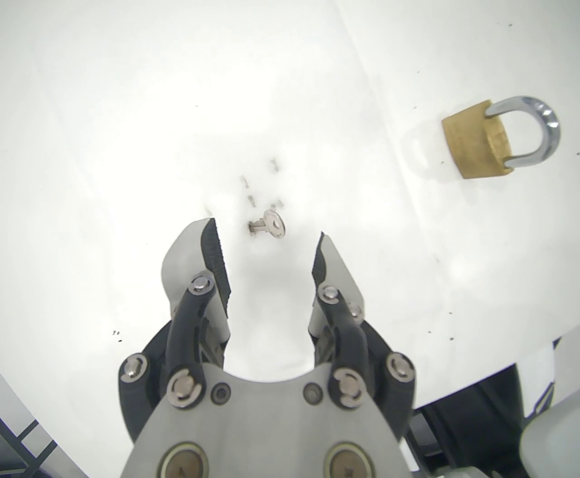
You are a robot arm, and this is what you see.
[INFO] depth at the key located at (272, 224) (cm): 15.5
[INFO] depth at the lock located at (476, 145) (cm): 12.4
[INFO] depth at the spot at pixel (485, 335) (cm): 17.3
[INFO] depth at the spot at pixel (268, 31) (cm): 13.4
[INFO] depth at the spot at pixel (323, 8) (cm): 13.1
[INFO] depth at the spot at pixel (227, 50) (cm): 13.7
